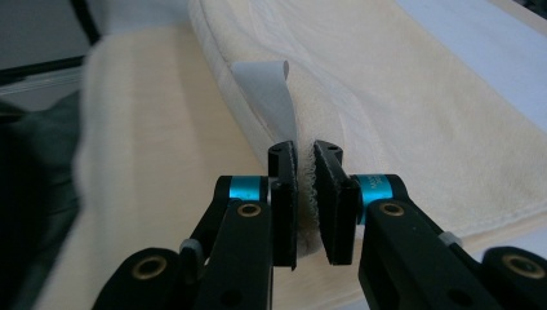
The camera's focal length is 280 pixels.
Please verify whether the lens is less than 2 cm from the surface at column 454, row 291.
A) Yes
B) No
B
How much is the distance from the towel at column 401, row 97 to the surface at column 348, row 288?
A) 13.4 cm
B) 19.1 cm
B
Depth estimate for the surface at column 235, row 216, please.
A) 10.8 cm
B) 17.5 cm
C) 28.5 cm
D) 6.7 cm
D
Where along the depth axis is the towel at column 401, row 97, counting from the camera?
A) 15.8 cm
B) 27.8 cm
B
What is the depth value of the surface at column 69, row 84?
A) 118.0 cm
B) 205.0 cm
A
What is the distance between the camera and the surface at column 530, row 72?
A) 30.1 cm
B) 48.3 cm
A
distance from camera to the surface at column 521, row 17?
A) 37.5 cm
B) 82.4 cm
A
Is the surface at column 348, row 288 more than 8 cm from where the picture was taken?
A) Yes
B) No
A
